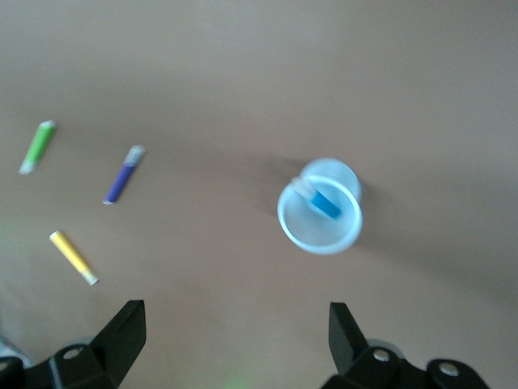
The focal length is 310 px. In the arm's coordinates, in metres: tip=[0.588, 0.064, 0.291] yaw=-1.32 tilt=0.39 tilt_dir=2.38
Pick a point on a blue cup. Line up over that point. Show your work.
Blue cup: at (320, 235)
Where the gripper would land: (311, 190)
Gap right in the image ≈ 0.011 m
Gap up in the image ≈ -0.061 m
Image right, in the arm's axes = (cos(yaw), sin(yaw)) = (cos(-1.32), sin(-1.32)) = (0.248, -0.969)
Image up, in the arm's axes = (-sin(yaw), cos(yaw)) = (0.969, 0.248)
Move = gap right · image right + gap up · image up = 0.011 · (0.248, -0.969) + (-0.061) · (0.969, 0.248) = (-0.056, -0.026) m
Goal = tip + move = (0.588, 0.064) + (-0.056, -0.026) = (0.532, 0.038) m
Length of the move = √((-0.056)² + (-0.026)²) = 0.062 m
Lined up already (within 0.02 m)? 0.062 ≥ 0.02, so no
